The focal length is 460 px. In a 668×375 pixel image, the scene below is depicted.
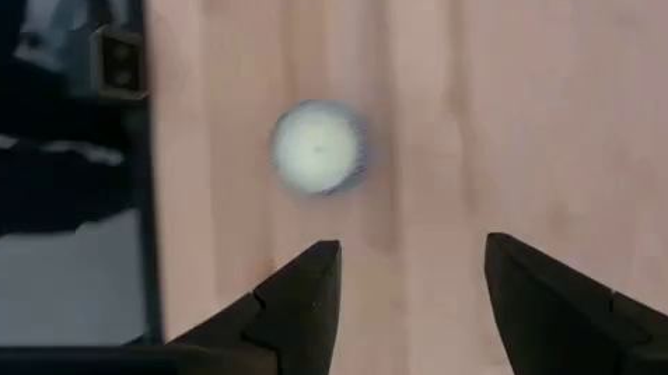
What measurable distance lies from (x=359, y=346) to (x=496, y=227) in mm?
128

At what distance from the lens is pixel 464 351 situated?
30.5cm

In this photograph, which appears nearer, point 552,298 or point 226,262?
point 552,298

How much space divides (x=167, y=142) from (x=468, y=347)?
0.875ft

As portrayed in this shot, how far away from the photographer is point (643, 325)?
0.195ft

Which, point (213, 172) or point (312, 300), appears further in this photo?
point (213, 172)

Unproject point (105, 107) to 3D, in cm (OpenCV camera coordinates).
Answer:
(-17.5, -6.2, 35.9)

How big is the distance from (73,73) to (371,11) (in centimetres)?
20.8

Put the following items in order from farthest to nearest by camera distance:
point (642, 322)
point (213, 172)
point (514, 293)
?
point (213, 172), point (514, 293), point (642, 322)

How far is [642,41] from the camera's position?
0.879 feet

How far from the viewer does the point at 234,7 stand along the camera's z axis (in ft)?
1.105

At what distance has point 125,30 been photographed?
0.358 metres

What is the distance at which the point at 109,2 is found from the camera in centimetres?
36.2

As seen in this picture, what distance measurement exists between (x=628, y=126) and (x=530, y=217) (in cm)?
8.4

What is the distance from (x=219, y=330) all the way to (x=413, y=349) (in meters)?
0.277

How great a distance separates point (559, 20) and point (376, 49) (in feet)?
0.401

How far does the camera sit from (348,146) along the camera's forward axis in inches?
11.38

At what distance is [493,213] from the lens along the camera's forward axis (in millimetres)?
296

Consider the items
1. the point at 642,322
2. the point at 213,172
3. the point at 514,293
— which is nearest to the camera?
the point at 642,322

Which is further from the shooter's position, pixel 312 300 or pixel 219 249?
pixel 219 249

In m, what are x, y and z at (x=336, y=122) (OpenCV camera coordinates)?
(0.002, -0.042, 0.288)

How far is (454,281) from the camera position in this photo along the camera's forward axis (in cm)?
30.5

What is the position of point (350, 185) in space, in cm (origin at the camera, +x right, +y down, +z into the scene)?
(1.2, -0.2, 32.0)
